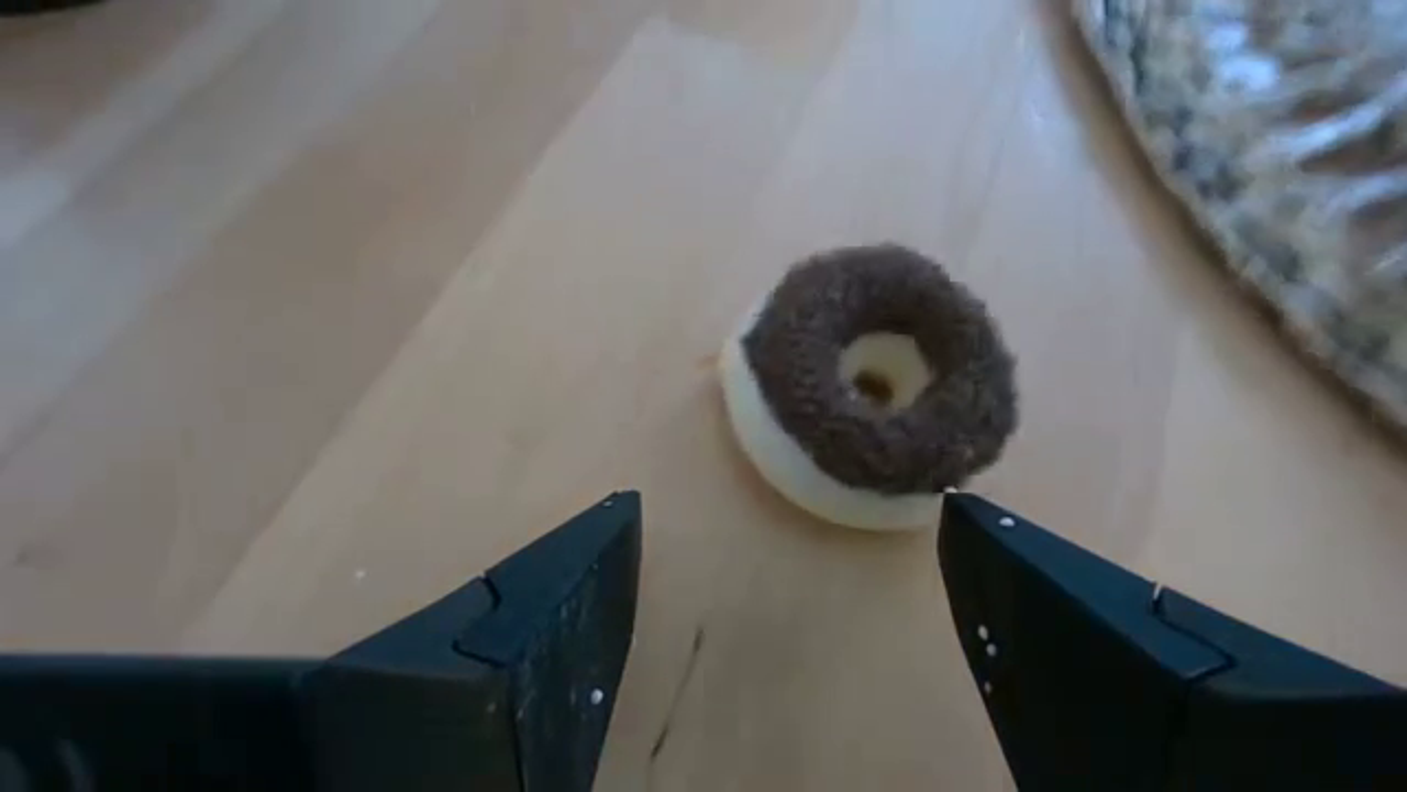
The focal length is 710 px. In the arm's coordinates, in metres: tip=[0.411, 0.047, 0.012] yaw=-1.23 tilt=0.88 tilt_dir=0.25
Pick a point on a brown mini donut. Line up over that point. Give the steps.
Brown mini donut: pixel (876, 412)
Where the gripper would land: (756, 563)
Error right in the picture ≈ 0.016 m
Error up in the picture ≈ 0.017 m
Picture right, in the arm's axes = (cos(yaw), sin(yaw)) = (cos(-1.23), sin(-1.23)) = (0.334, -0.942)
Picture up, in the arm's axes = (-sin(yaw), cos(yaw)) = (0.942, 0.334)
Move = error right · picture right + error up · picture up = 0.016 · (0.334, -0.942) + 0.017 · (0.942, 0.334) = (0.021, -0.009) m
Target = tip + move = (0.411, 0.047) + (0.021, -0.009) = (0.432, 0.038) m
Length of the move = √(0.021² + (-0.009)²) = 0.023 m
Already lined up (within 0.02 m)? 0.023 ≥ 0.02, so no
